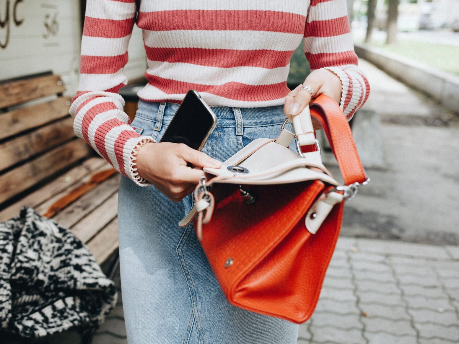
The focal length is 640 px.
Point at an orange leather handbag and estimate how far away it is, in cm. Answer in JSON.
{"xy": [278, 214], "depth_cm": 88.7}
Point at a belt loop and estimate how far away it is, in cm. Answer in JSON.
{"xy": [238, 127], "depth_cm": 104.6}
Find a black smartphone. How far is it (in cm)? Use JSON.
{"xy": [191, 122], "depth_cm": 98.7}
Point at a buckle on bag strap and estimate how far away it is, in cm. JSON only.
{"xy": [349, 189], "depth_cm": 84.7}
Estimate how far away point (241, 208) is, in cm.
95.1
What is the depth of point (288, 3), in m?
1.03
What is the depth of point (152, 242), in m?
1.08
